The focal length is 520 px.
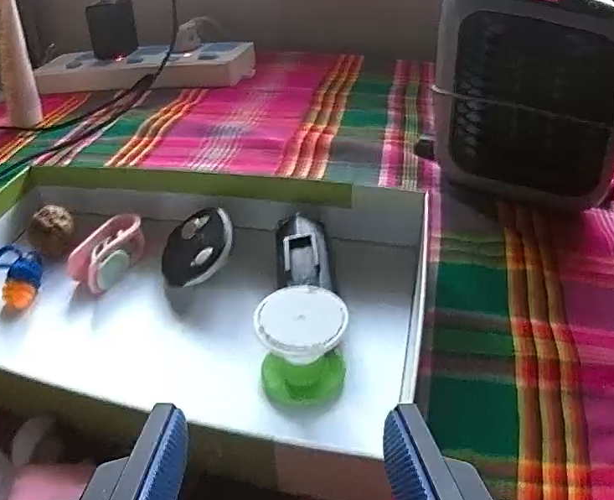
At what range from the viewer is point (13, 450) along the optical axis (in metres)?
0.153

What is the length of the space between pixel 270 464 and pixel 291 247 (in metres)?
0.110

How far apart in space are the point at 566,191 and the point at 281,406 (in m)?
0.208

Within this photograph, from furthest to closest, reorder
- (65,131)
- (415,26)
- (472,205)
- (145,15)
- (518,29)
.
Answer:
(145,15) > (415,26) > (65,131) > (472,205) > (518,29)

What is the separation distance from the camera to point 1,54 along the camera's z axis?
39.8 centimetres

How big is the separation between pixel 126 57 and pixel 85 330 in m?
0.392

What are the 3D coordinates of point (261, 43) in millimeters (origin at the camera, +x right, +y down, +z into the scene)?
(-55, -263, 617)

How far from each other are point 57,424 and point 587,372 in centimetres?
21.8

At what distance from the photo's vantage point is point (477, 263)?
0.854ft

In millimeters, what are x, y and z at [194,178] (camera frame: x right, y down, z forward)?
(-60, -39, 271)

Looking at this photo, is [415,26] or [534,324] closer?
[534,324]

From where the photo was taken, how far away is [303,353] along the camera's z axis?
0.570 ft

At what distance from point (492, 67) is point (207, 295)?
0.643 ft

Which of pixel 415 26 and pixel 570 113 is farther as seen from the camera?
pixel 415 26

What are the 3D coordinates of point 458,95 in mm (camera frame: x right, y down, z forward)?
(87, -89, 278)

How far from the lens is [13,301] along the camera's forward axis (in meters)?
0.234

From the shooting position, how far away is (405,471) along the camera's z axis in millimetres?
97

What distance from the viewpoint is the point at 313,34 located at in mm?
598

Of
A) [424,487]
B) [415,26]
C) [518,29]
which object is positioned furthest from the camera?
[415,26]

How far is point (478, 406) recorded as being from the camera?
190 mm

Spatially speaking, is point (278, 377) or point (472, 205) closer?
point (278, 377)

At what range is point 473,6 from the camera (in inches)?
9.85

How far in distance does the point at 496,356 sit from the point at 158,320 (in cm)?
15.3
